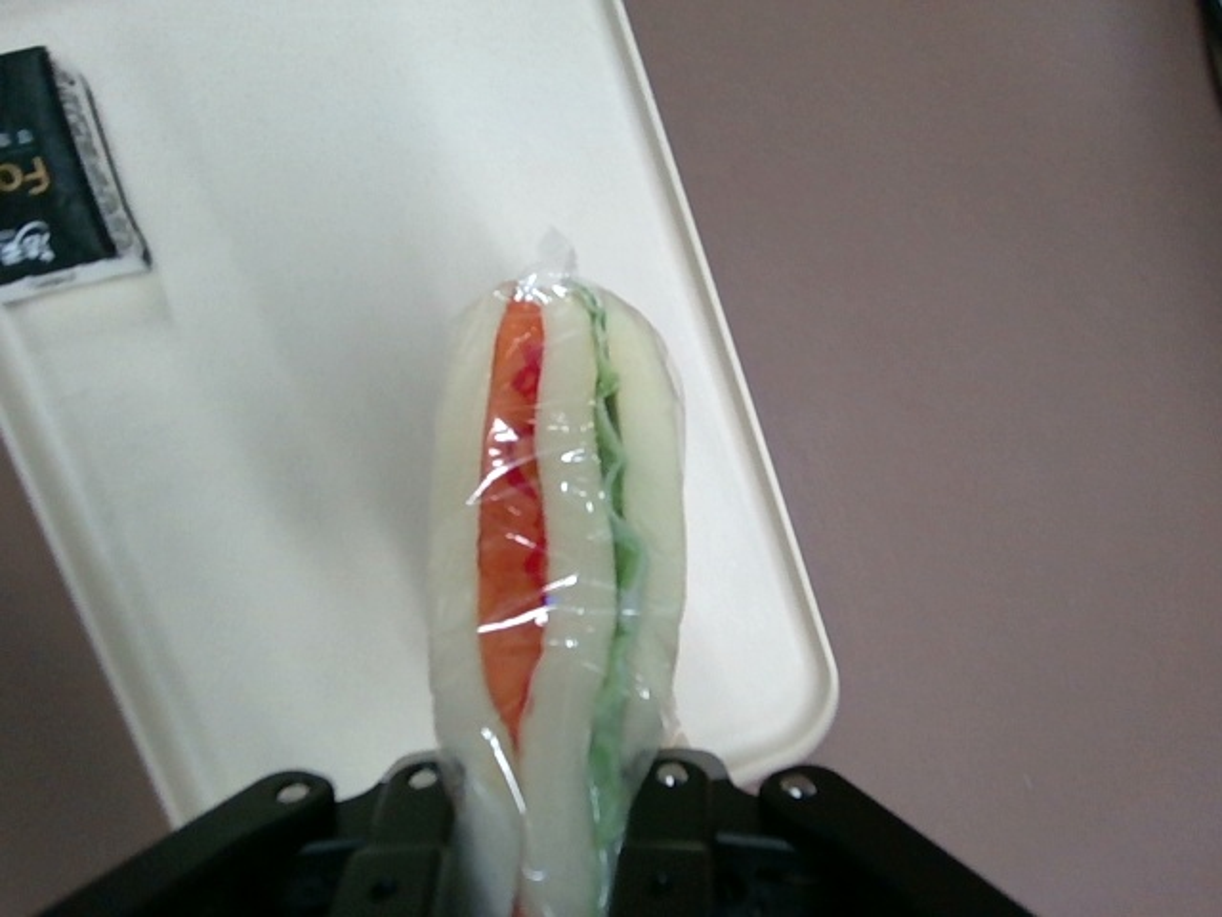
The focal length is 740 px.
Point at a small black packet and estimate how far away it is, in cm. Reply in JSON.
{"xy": [56, 172], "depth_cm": 24.6}
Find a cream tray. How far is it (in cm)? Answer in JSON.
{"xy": [323, 383], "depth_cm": 28.6}
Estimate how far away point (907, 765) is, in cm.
32.2
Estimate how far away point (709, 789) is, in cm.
10.4
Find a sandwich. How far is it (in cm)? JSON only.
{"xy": [552, 593], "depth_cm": 13.4}
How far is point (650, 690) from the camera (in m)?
0.134
